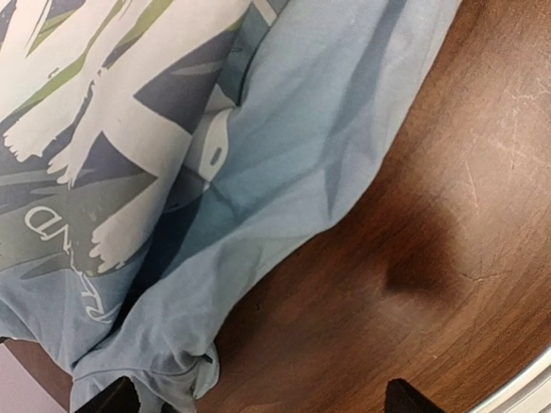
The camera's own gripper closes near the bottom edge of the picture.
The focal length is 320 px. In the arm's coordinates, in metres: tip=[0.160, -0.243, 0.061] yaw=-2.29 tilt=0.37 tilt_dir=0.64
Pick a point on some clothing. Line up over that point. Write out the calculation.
Clothing: pixel (129, 190)
Where the gripper would land: (304, 312)
Offset right in the image ≈ -0.051 m
Offset up in the image ≈ 0.062 m
Image right, in the arm's axes = (cos(yaw), sin(yaw)) = (cos(-2.29), sin(-2.29)) = (-0.659, -0.752)
Image up, in the arm's axes = (-sin(yaw), cos(yaw)) = (0.752, -0.659)
Move = offset right × image right + offset up × image up = -0.051 × (-0.659, -0.752) + 0.062 × (0.752, -0.659) = (0.080, -0.003) m
Goal = tip + move = (0.160, -0.243) + (0.080, -0.003) = (0.240, -0.246) m
Length of the move = √(0.080² + (-0.003)²) = 0.080 m
Lined up already (within 0.02 m)? 0.080 ≥ 0.02, so no
